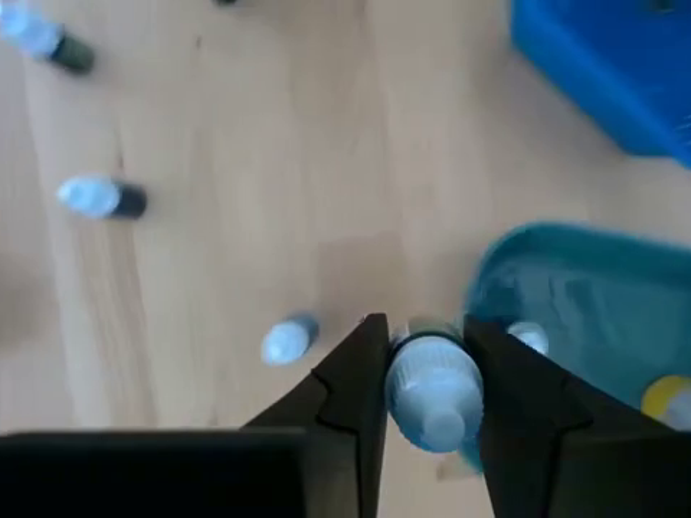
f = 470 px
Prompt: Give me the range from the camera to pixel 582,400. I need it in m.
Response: approx. 0.063 meters

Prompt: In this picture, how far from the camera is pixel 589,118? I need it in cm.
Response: approx. 22.5 centimeters

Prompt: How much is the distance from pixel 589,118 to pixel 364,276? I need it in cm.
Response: approx. 13.9 centimeters

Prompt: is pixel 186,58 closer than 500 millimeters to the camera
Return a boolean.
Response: true

